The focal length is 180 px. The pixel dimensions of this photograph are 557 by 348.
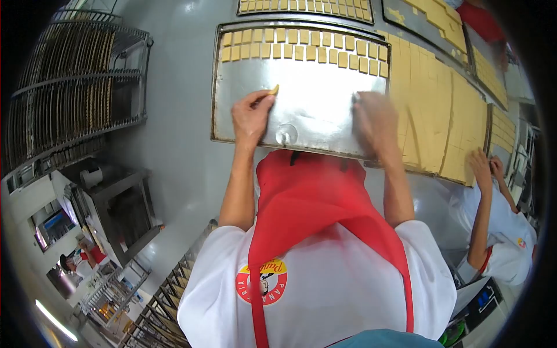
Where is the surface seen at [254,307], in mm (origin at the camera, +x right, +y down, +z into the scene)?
(-21, 142, 161)

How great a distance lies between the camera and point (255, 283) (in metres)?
0.19

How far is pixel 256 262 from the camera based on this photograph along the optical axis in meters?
0.22

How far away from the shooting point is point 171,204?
85.06 inches

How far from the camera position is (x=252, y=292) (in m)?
0.18

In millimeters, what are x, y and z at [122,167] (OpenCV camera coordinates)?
(-1900, -160, 1663)

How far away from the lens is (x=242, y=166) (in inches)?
14.32

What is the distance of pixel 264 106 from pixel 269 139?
10.9 cm

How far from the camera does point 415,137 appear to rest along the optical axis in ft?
1.27

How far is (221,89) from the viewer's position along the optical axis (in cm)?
40.6

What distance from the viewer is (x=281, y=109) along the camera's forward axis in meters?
0.42

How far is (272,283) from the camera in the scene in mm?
183

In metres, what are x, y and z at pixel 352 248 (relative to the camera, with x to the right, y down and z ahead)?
(0.106, 0.090, 0.207)
